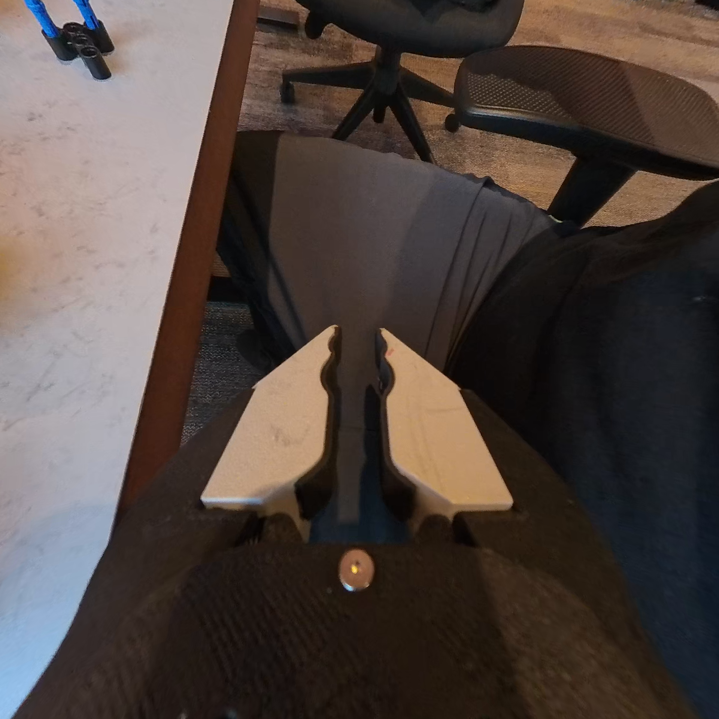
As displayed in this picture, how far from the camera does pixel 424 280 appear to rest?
230 millimetres

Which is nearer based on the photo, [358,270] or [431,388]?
[431,388]

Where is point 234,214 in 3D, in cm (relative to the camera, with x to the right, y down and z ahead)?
(-9.1, -10.6, 22.0)

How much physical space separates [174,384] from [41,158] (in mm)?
102

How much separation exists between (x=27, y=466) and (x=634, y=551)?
0.194 m

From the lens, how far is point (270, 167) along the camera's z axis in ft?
0.781

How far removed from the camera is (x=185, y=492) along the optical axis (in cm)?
6.5

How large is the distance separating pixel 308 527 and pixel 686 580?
126mm

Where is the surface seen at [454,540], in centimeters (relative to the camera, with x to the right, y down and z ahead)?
(2.0, 3.8, 6.3)

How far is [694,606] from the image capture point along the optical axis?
9.4 centimetres

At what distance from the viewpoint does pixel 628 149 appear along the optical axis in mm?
238

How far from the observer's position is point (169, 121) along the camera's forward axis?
12.9 centimetres

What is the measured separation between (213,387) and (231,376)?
1.98 inches

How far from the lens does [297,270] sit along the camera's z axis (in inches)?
8.78

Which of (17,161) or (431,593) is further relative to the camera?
(17,161)

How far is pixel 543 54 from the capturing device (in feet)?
0.797

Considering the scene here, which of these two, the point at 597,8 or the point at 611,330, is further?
the point at 597,8

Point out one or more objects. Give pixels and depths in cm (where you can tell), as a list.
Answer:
- grey trouser leg [369, 233]: 23.8 cm
- office chair [389, 58]
